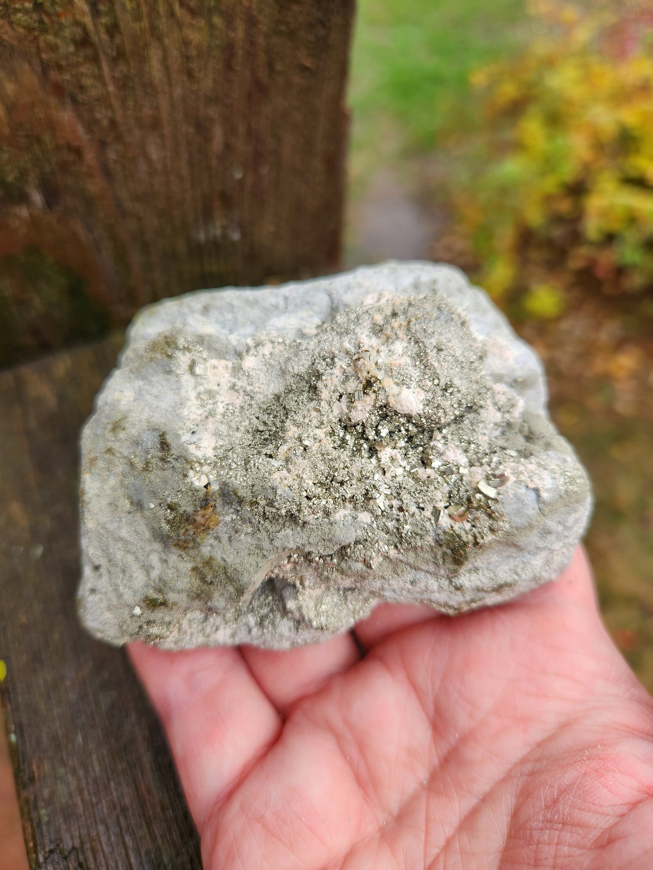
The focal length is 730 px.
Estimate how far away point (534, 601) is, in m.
0.17
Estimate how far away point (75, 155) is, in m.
0.17
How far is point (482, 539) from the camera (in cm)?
14.0
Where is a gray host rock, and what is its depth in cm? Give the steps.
Location: (319, 461)
Edges: (82, 506), (548, 419)
Apparent span = √((548 - 82)² + (506 - 419)²) = 474 px
Actual span ≈ 9.5 cm
Distance = focal length × actual span / apparent span = 730 × 9.5 / 474 = 14.6 cm
